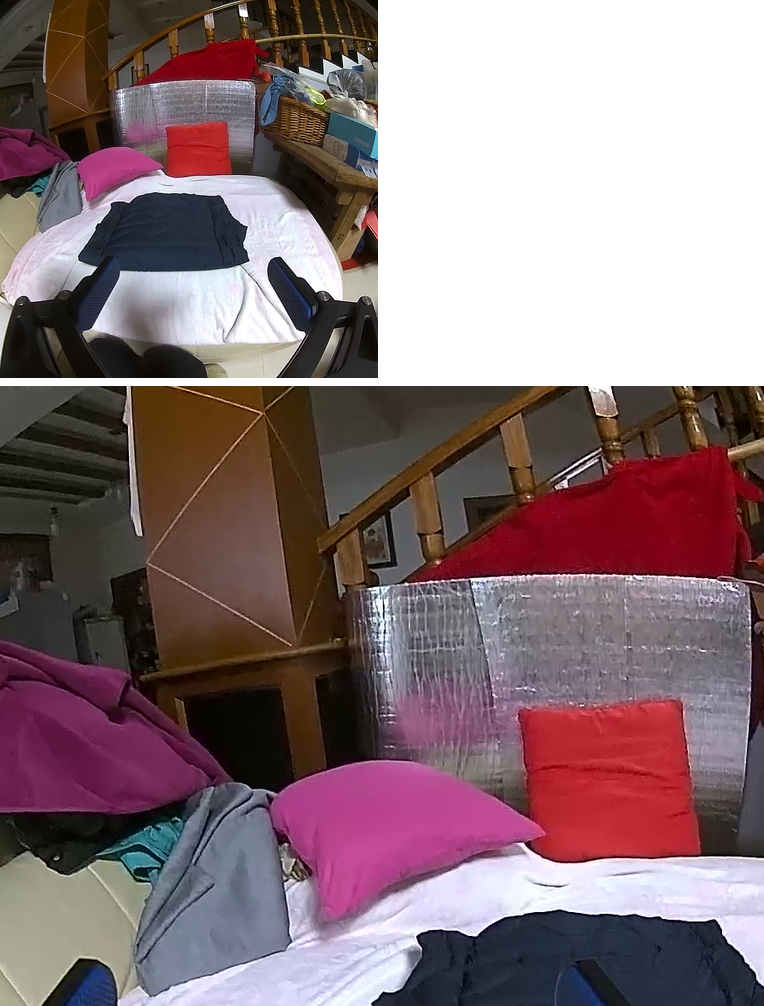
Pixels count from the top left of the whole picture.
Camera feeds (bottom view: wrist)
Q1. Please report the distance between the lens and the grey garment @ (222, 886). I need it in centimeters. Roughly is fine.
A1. I'd estimate 81cm.

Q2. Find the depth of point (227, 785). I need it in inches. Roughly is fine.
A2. Roughly 40in.

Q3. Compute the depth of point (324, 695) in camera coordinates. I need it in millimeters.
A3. Around 1237mm.

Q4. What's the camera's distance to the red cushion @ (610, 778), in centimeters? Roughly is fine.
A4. 106cm from the camera.

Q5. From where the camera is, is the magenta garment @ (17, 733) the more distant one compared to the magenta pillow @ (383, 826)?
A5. no

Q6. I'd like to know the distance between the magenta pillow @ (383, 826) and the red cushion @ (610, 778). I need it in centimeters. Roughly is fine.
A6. ~56cm

